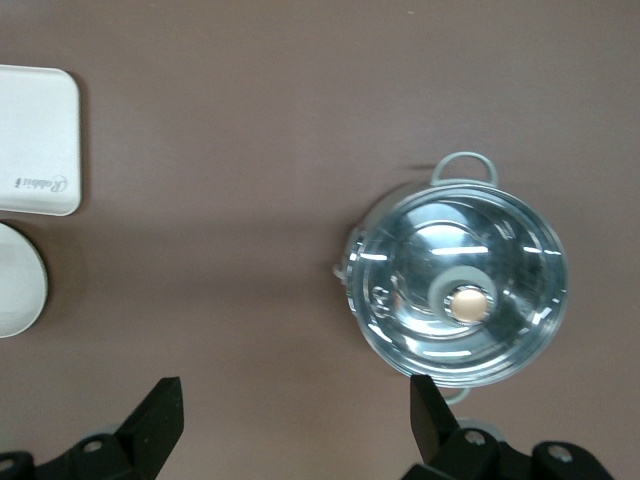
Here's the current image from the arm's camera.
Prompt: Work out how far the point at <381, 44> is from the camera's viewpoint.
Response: About 533 millimetres.

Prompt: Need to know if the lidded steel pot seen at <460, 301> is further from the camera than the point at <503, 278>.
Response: No.

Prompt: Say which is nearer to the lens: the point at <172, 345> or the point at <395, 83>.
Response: The point at <395, 83>.

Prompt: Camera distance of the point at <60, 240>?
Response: About 627 millimetres.

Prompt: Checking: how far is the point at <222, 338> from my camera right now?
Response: About 626 millimetres.

